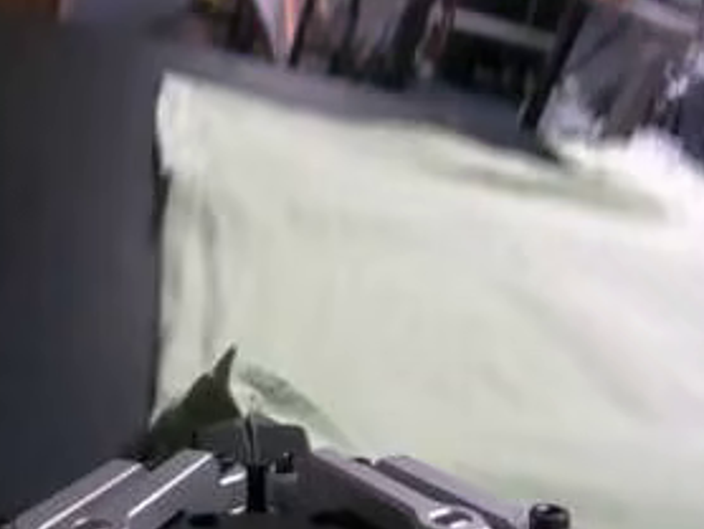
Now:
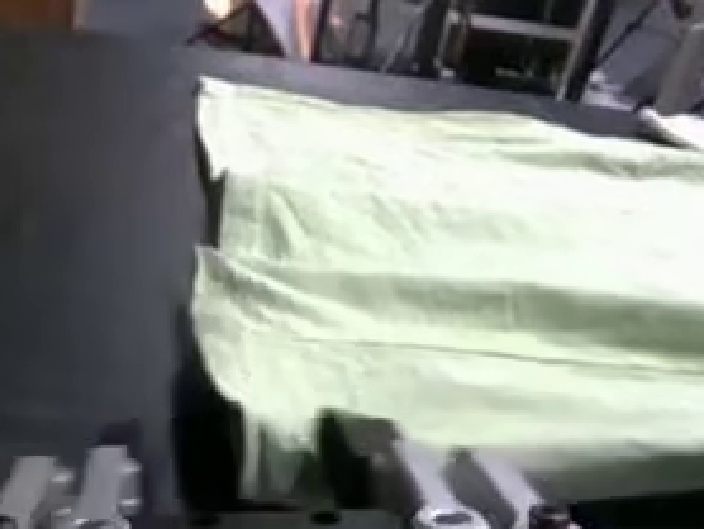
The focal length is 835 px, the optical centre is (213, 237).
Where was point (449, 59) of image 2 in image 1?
[431, 52]
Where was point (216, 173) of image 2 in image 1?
[164, 169]
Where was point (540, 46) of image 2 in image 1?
[515, 52]
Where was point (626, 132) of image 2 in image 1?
[523, 159]
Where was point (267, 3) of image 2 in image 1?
out of view
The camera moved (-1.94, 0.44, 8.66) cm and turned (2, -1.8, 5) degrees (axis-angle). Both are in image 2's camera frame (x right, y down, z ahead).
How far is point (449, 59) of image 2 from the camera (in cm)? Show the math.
In image 1: (431, 52)
Lens distortion: small
Without the rotation = (431, 52) rotated by (-2, 1.8, -5) degrees = (442, 62)
Disparity in x = 442 − 449 = -7 px, too small to triangulate
Depth ≈ 393.9 cm
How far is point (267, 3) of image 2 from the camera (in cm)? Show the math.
In image 1: out of view, so can't triangulate
Depth ≈ 314.0 cm
